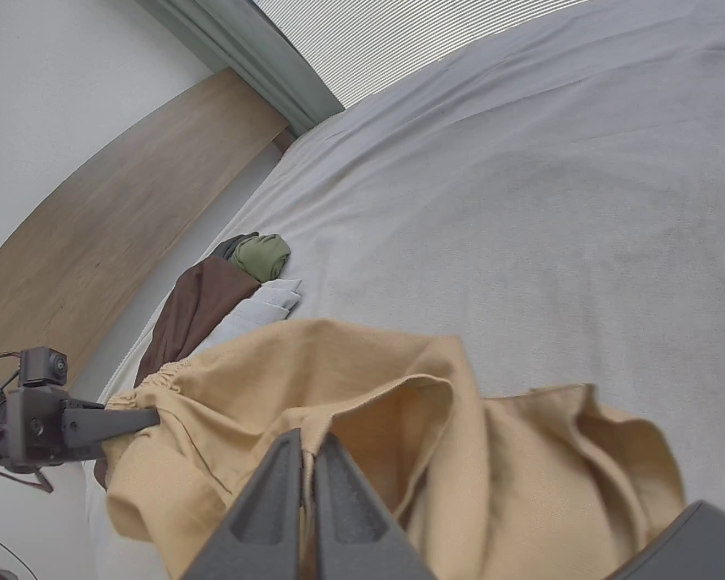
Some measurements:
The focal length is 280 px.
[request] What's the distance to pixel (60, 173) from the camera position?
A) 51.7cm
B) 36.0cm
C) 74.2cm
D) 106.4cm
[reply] A) 51.7cm
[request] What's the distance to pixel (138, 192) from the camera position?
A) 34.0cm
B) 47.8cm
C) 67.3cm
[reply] C) 67.3cm
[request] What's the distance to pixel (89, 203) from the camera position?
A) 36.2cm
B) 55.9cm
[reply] B) 55.9cm
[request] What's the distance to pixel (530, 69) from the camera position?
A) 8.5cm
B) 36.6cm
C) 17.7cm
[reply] B) 36.6cm
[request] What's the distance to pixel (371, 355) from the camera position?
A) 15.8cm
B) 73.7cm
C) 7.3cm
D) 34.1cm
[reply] A) 15.8cm
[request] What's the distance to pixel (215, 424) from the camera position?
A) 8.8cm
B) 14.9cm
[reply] B) 14.9cm
